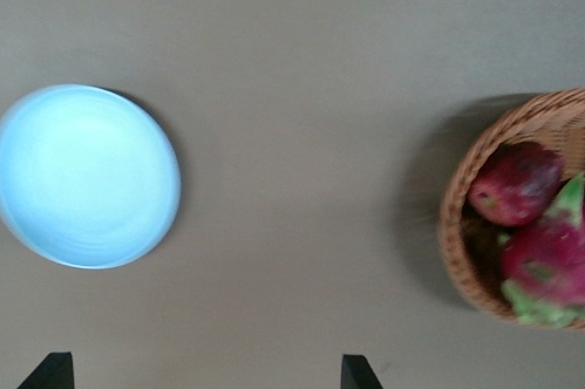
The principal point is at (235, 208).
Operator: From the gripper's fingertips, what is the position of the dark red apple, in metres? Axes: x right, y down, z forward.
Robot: [0.271, -0.083, 0.256]
